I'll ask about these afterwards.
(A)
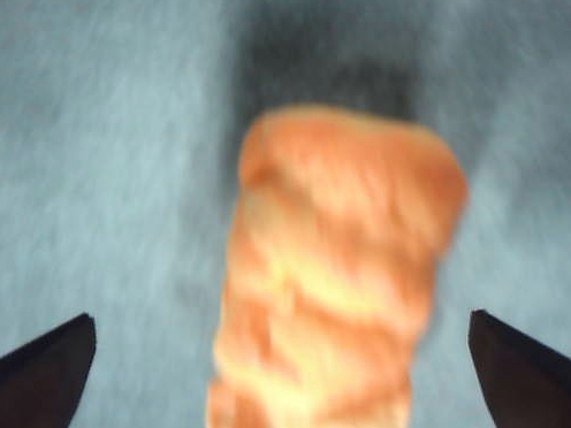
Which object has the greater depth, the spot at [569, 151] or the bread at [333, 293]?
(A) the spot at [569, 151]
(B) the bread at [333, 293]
(A) the spot at [569, 151]
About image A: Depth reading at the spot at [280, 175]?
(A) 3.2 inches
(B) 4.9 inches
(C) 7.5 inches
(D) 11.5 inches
(B) 4.9 inches
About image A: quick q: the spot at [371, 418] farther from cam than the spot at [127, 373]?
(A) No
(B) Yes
(A) No
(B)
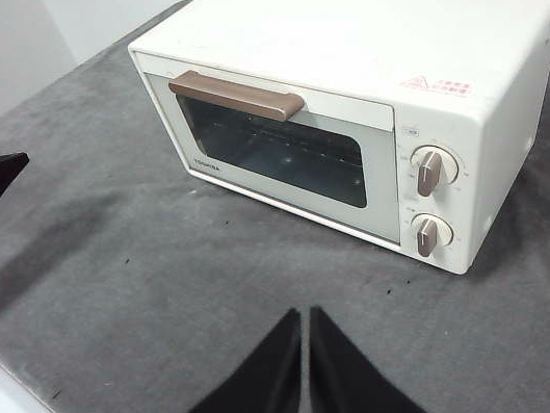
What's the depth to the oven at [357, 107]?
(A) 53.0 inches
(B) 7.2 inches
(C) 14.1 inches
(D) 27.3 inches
(C) 14.1 inches
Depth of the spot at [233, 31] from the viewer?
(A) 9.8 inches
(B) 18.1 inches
(B) 18.1 inches
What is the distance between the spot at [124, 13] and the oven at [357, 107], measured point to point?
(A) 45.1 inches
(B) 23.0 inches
(A) 45.1 inches
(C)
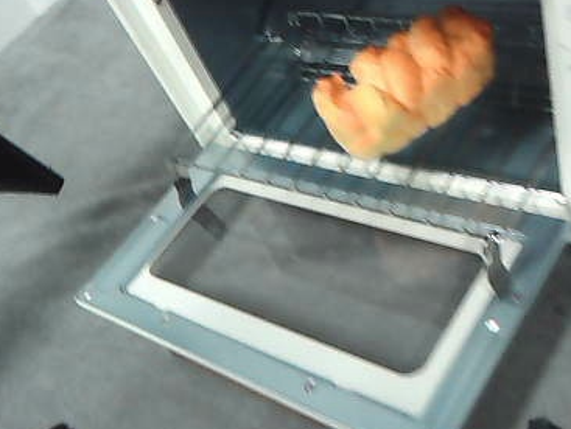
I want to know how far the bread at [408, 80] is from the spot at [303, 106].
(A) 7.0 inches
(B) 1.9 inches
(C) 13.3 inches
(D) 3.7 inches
(A) 7.0 inches
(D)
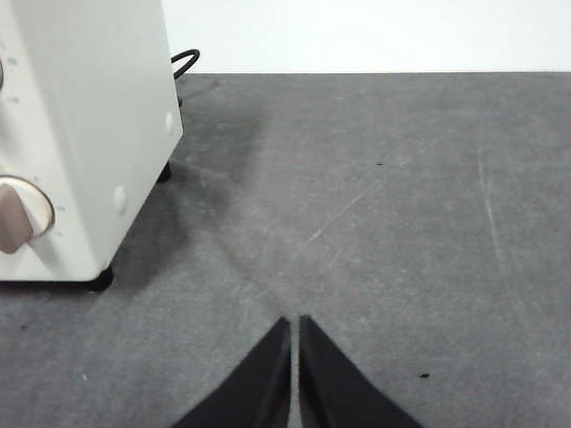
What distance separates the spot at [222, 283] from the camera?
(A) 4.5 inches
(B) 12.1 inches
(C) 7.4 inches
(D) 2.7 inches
(B) 12.1 inches
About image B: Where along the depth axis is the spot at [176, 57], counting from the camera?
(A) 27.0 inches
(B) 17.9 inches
(B) 17.9 inches
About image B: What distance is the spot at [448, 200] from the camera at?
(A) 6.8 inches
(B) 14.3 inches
(B) 14.3 inches
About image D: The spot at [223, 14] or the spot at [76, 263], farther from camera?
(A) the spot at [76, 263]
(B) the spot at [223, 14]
(B) the spot at [223, 14]
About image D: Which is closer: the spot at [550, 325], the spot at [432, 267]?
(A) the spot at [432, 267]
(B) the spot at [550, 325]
(B) the spot at [550, 325]
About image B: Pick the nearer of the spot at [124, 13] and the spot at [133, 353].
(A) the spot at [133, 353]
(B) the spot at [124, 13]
(A) the spot at [133, 353]
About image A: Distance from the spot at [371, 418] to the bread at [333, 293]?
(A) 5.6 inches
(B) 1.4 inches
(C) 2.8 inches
(B) 1.4 inches
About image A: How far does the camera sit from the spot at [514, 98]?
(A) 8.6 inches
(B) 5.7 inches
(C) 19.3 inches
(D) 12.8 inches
(B) 5.7 inches
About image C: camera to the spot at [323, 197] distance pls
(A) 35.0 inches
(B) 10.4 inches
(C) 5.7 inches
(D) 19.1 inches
(D) 19.1 inches
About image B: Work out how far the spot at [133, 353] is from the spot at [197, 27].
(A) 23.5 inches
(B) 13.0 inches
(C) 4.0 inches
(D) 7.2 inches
(B) 13.0 inches
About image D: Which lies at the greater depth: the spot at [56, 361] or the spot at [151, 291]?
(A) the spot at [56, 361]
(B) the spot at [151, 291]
(B) the spot at [151, 291]
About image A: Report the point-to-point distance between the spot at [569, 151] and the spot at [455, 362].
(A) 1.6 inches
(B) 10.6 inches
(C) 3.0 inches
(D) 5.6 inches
(C) 3.0 inches
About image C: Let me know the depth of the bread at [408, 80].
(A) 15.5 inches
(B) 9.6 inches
(A) 15.5 inches
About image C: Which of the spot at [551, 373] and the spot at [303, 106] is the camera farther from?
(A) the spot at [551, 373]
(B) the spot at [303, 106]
(B) the spot at [303, 106]
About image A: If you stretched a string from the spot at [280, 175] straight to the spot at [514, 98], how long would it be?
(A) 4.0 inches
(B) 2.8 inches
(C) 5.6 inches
(B) 2.8 inches
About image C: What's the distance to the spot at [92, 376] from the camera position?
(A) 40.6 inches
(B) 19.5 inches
(B) 19.5 inches
